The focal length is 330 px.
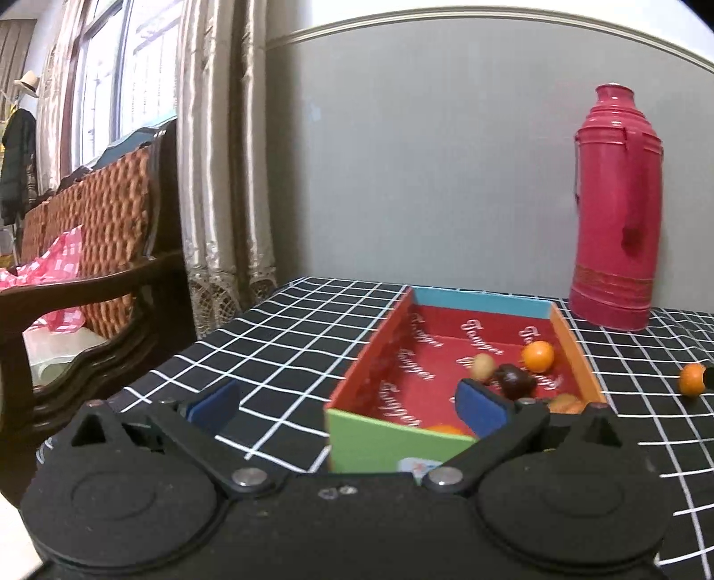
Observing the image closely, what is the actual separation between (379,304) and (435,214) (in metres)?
0.212

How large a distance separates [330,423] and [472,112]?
564 mm

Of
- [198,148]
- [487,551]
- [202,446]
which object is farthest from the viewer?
[198,148]

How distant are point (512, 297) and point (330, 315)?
243 mm

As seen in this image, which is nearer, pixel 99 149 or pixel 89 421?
pixel 89 421

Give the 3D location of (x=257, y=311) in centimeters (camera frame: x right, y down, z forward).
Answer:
(-13.8, 1.2, 48.2)

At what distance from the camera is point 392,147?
567mm

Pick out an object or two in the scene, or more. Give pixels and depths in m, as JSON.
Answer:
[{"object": "red cardboard box", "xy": [377, 353], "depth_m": 0.261}, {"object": "wooden wicker chair", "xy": [85, 250], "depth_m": 0.745}, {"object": "dark fruit", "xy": [513, 380], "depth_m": 0.247}, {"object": "tan fruit", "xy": [483, 366], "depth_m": 0.271}]

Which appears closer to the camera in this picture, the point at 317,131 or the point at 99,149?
the point at 317,131

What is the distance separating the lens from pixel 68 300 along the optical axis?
0.410m

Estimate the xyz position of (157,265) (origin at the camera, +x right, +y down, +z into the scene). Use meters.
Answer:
(-0.400, -0.078, 0.605)

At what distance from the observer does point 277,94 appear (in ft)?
2.014

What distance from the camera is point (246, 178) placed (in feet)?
1.925

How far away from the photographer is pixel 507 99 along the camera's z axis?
1.502ft

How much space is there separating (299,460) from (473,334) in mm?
248

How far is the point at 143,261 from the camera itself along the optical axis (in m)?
0.601

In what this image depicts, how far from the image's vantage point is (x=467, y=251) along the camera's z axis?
571 millimetres

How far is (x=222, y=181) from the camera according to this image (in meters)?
0.557
